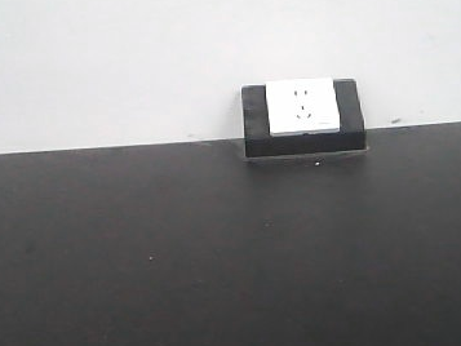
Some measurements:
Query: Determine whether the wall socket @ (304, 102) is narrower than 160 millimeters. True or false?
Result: true
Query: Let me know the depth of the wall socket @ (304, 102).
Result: The wall socket @ (304, 102) is at a depth of 776 millimeters.
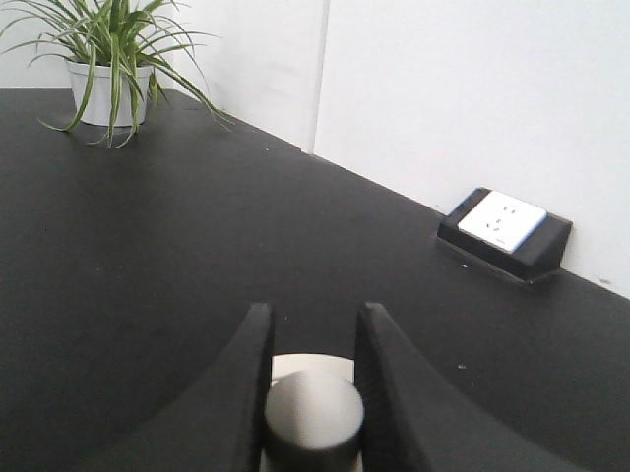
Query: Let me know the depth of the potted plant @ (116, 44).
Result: The potted plant @ (116, 44) is at a depth of 957 millimeters.
